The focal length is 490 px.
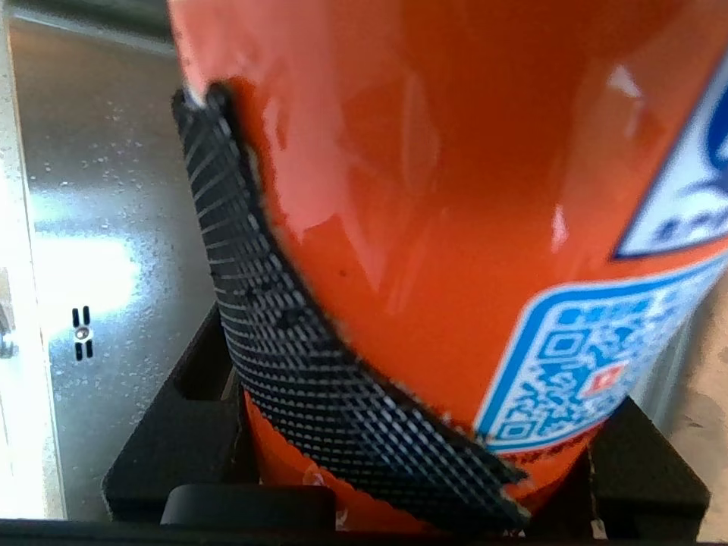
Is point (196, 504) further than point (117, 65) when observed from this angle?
No

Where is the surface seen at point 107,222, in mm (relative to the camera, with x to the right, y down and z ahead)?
(-207, -41, 382)

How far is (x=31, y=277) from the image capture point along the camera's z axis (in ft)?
1.166

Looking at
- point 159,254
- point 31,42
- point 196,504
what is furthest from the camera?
point 159,254

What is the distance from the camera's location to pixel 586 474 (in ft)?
0.264

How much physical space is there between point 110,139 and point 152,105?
0.044m

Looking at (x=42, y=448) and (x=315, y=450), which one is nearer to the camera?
(x=315, y=450)

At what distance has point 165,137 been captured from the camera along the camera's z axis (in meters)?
0.402

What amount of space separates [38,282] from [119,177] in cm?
10.1

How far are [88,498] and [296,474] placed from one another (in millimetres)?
465

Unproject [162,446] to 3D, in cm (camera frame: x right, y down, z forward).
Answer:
(-3.3, 2.8, 7.8)

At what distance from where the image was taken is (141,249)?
0.410m

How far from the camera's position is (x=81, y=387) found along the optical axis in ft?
1.318

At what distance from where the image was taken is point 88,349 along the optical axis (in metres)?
0.396

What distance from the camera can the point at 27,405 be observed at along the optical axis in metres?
0.382

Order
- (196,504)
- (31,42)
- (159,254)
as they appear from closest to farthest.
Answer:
(196,504)
(31,42)
(159,254)

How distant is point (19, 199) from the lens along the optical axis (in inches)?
13.15

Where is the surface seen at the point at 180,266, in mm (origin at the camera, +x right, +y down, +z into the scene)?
(-169, -6, 442)

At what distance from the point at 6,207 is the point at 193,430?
0.346 m

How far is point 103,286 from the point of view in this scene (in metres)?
0.392

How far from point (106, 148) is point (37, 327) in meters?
0.151

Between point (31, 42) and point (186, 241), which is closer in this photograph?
point (31, 42)

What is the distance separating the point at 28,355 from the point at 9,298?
48 millimetres
